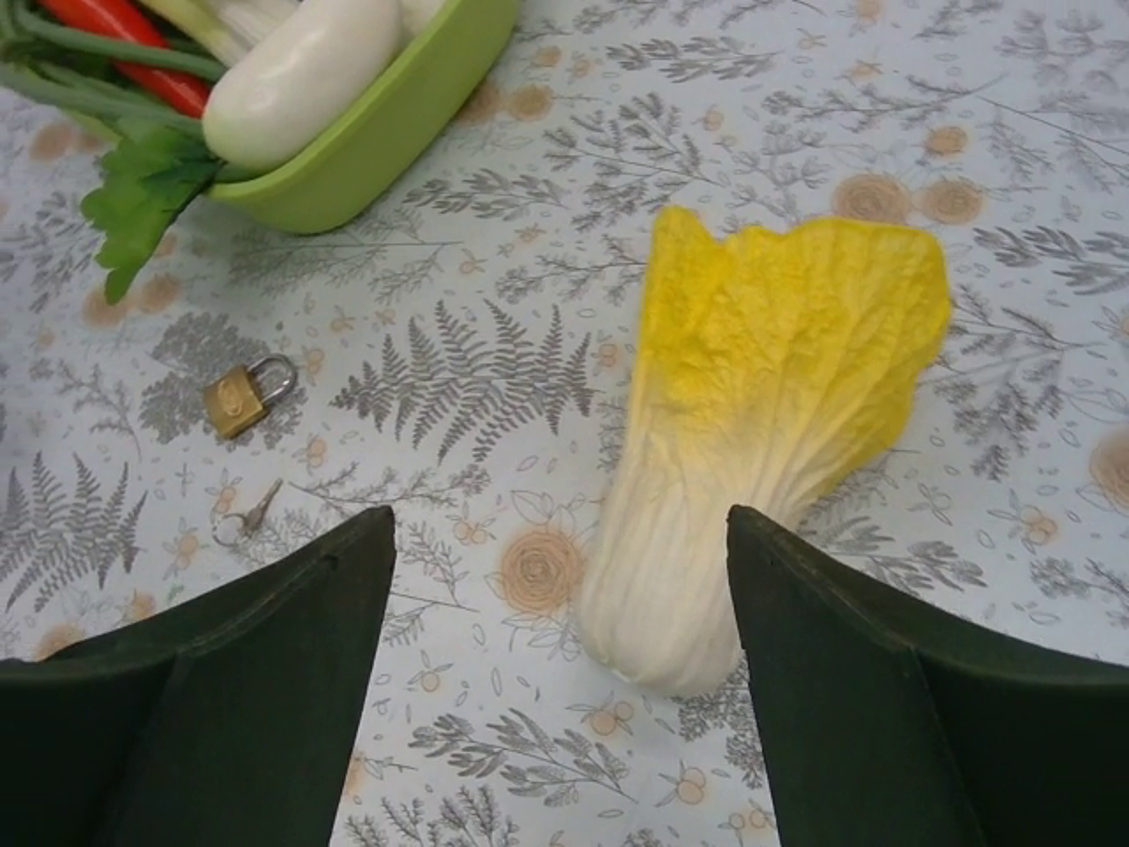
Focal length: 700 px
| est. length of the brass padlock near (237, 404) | 5.8 centimeters. |
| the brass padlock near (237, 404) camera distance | 41.0 centimeters. |
